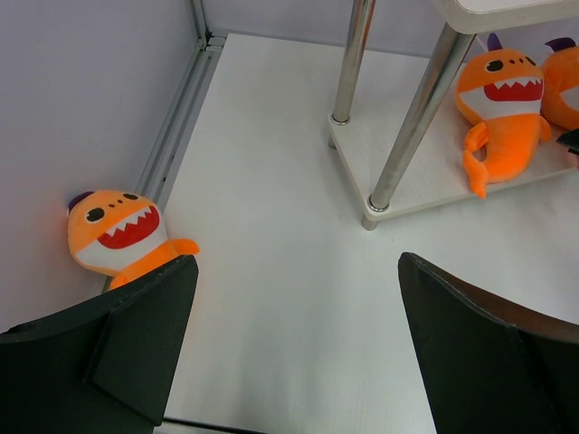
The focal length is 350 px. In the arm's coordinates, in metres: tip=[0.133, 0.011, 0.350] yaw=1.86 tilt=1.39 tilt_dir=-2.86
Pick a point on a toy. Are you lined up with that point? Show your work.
Toy: at (118, 234)
Going straight down, the gripper lands at: (288, 367)
Offset right in the image ~ -0.208 m
Offset up in the image ~ 0.135 m
Image right, in the arm's axes = (cos(yaw), sin(yaw)) = (cos(1.86), sin(1.86)) = (-0.285, 0.958)
Image up, in the arm's axes = (-sin(yaw), cos(yaw)) = (-0.958, -0.285)
Move = offset right * image right + offset up * image up = -0.208 * (-0.285, 0.958) + 0.135 * (-0.958, -0.285) = (-0.070, -0.238) m
New position = tip + move = (0.133, 0.011) + (-0.070, -0.238) = (0.063, -0.227) m
Length of the move = sqrt((-0.070)**2 + (-0.238)**2) = 0.248 m
Lined up (within 0.02 m)? 0.248 >= 0.02, so no
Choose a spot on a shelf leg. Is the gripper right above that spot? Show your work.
Shelf leg: at (453, 44)
Going straight down, the gripper lands at: (288, 367)
Offset right in the image ~ 0.117 m
Offset up in the image ~ 0.183 m
Image right, in the arm's axes = (cos(yaw), sin(yaw)) = (cos(1.86), sin(1.86)) = (-0.285, 0.958)
Image up, in the arm's axes = (-sin(yaw), cos(yaw)) = (-0.958, -0.285)
Move = offset right * image right + offset up * image up = 0.117 * (-0.285, 0.958) + 0.183 * (-0.958, -0.285) = (-0.209, 0.060) m
New position = tip + move = (0.133, 0.011) + (-0.209, 0.060) = (-0.076, 0.071) m
Length of the move = sqrt((-0.209)**2 + 0.060**2) = 0.217 m
Lined up (within 0.02 m)? 0.217 >= 0.02, so no
